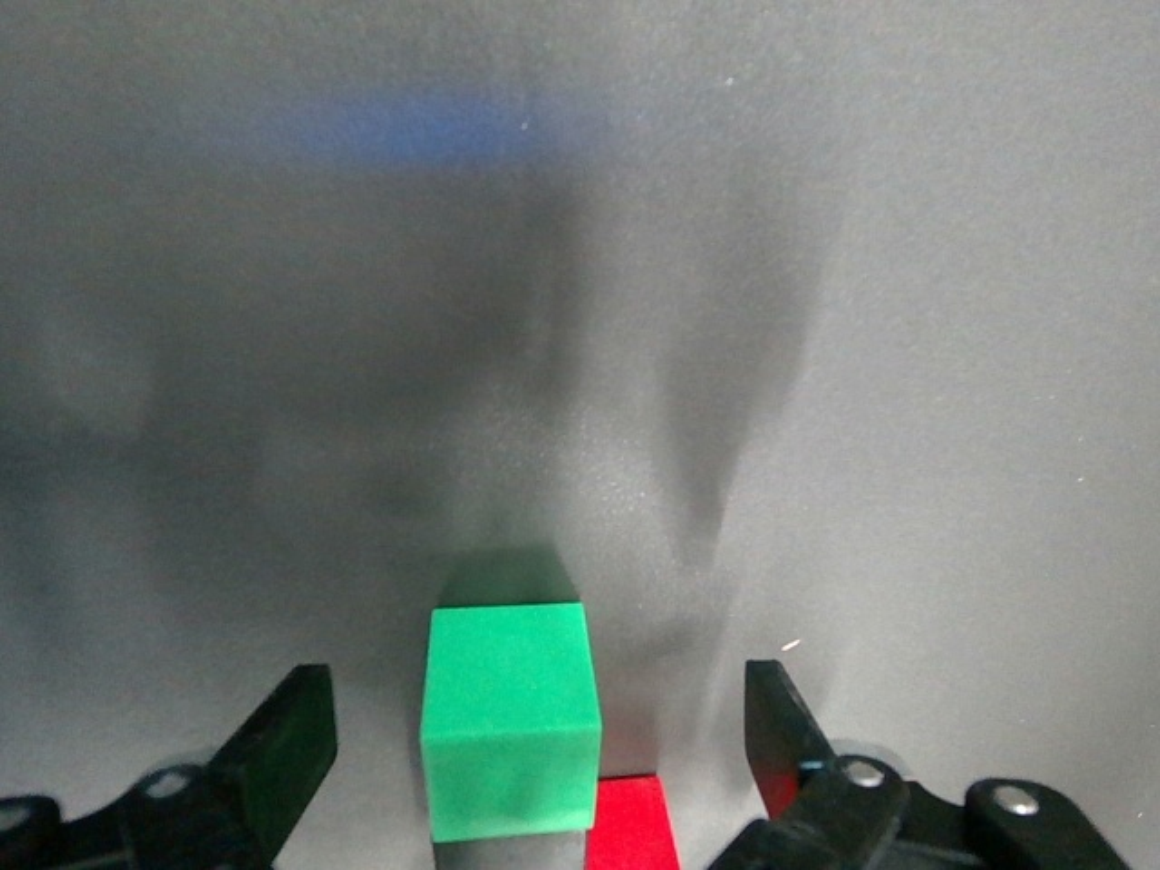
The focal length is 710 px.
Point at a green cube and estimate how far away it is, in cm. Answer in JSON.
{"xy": [510, 734], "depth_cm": 12.9}
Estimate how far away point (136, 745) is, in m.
0.17
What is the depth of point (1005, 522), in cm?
17.1
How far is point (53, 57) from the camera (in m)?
0.10
